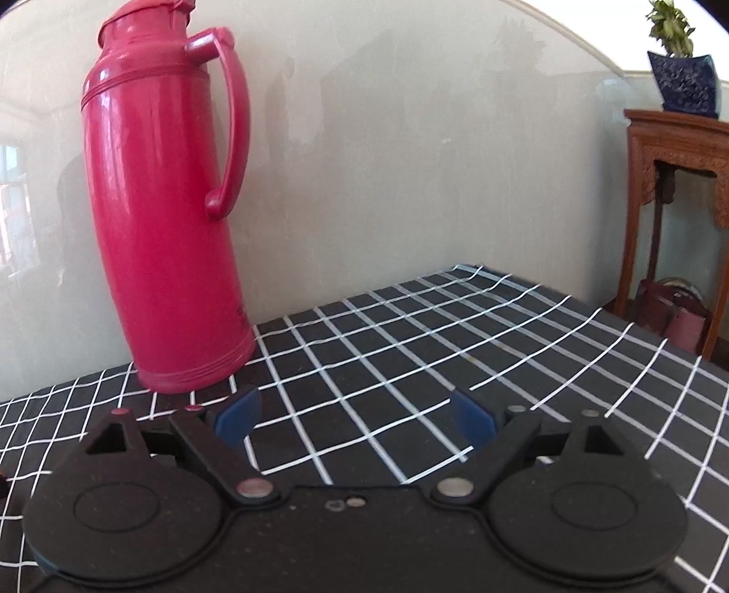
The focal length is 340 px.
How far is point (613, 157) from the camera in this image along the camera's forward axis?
71.0 cm

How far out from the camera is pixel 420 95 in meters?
0.417

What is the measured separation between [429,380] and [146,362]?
0.254 m

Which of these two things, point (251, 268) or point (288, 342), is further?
point (251, 268)

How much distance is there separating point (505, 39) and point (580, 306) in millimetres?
521

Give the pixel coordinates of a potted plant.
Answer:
(684, 68)

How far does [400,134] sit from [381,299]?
9.13 inches

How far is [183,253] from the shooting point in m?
0.250

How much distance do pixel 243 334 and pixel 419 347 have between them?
0.551ft

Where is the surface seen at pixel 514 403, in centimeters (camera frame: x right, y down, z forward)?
(11.5, 6.8, 22.3)

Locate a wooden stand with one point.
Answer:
(665, 186)

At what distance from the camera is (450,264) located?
20.82 inches

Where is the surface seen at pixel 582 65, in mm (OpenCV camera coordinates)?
(590, -639, 558)

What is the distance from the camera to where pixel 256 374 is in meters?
0.296

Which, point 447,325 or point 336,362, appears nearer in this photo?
point 336,362

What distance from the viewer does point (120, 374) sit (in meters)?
0.304

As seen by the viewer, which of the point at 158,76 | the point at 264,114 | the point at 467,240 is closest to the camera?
the point at 158,76

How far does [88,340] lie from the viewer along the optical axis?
12.62 inches

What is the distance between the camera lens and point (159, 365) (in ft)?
0.876
